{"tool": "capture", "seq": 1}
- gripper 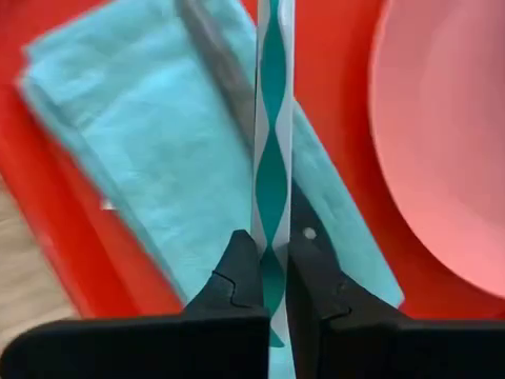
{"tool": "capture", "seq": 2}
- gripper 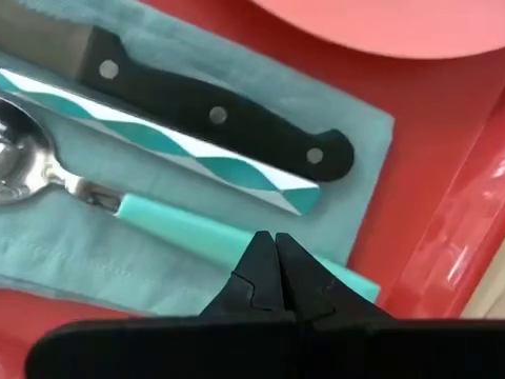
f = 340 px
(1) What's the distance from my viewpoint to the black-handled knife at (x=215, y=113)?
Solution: 0.124m
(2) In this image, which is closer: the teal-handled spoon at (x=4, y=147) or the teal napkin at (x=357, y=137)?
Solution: the teal-handled spoon
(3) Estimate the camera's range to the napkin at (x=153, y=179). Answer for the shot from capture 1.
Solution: 0.186m
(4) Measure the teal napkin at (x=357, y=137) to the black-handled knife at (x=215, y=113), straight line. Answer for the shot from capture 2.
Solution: 0.060m
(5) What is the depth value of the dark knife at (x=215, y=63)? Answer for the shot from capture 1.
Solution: 0.185m
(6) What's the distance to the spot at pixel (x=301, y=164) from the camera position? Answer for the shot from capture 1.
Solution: 0.196m
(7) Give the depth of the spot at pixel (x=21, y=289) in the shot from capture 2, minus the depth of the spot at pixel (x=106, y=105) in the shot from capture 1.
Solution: -0.050m
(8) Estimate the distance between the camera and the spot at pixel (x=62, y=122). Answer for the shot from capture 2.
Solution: 0.121m
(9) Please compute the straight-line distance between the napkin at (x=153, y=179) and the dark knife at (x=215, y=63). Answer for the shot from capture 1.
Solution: 0.072m
